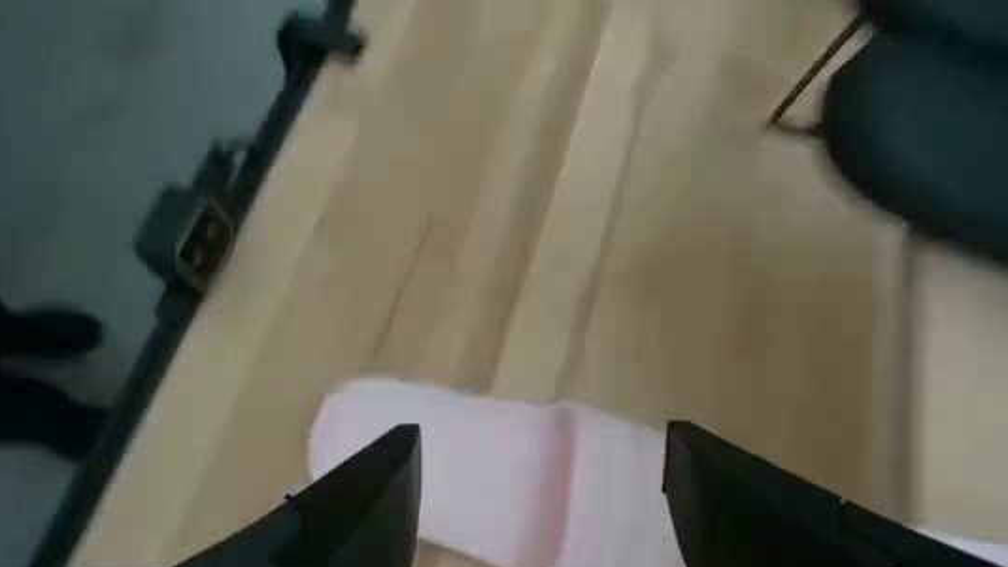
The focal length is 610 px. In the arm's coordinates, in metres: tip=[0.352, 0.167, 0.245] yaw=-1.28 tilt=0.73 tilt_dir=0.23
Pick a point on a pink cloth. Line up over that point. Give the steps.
Pink cloth: pixel (499, 481)
Where the gripper would land: (476, 532)
Offset right in the image: about 0.012 m
Offset up in the image: about 0.026 m
Image right, in the arm's axes = (cos(yaw), sin(yaw)) = (cos(-1.28), sin(-1.28)) = (0.287, -0.958)
Image up, in the arm's axes = (-sin(yaw), cos(yaw)) = (0.958, 0.287)
Move = offset right * image right + offset up * image up = 0.012 * (0.287, -0.958) + 0.026 * (0.958, 0.287) = (0.028, -0.004) m
Target = tip + move = (0.352, 0.167) + (0.028, -0.004) = (0.380, 0.163) m
Distance to move = sqrt(0.028^2 + (-0.004)^2) = 0.028 m
Already lined up (within 0.02 m)? 0.028 >= 0.02, so no
